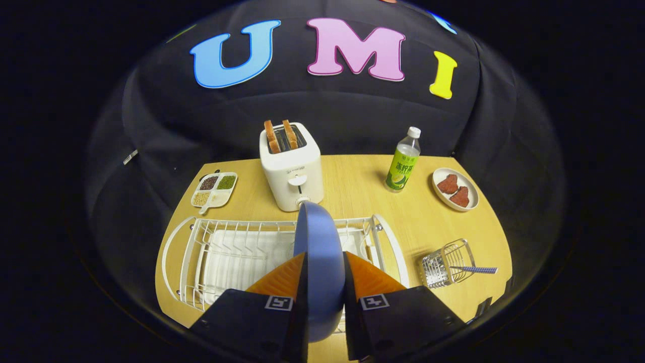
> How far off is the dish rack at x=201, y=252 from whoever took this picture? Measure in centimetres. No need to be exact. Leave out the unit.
28
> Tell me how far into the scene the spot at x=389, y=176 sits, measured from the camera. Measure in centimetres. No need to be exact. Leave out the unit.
44
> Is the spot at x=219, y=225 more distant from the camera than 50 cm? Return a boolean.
False
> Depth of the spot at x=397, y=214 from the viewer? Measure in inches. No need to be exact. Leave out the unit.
16
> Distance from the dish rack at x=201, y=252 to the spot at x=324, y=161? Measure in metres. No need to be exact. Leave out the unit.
0.50
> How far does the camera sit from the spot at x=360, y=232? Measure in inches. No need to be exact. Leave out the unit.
14
